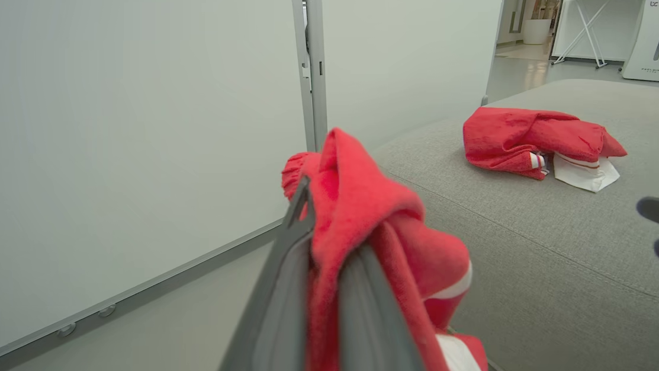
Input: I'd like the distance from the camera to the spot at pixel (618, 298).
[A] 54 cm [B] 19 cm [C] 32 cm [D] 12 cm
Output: [C]
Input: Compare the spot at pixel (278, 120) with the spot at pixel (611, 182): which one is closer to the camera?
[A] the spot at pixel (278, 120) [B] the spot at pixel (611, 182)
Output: [B]
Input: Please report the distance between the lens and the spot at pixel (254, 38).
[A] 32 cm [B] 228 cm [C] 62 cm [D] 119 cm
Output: [C]
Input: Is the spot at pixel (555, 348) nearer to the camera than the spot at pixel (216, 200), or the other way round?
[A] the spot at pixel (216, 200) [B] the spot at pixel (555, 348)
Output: [B]
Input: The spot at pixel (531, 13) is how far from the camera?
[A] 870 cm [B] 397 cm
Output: [B]
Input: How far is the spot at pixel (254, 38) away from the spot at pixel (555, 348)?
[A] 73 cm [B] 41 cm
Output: [A]
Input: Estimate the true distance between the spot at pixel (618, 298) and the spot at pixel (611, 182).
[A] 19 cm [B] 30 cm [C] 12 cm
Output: [A]
